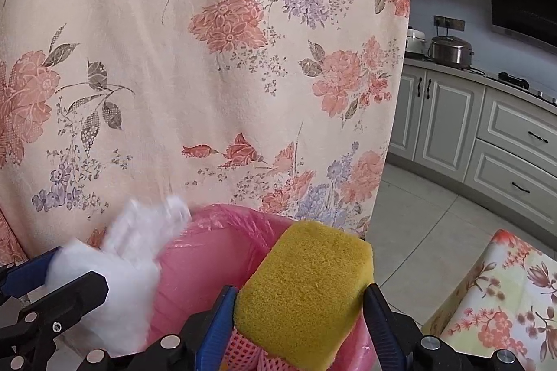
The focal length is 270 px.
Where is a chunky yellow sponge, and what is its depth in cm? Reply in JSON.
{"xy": [298, 307], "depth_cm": 10.5}
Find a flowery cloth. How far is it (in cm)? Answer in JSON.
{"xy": [115, 70], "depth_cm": 17.5}
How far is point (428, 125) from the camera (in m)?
1.46
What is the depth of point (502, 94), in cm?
99.9
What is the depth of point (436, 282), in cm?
103.5
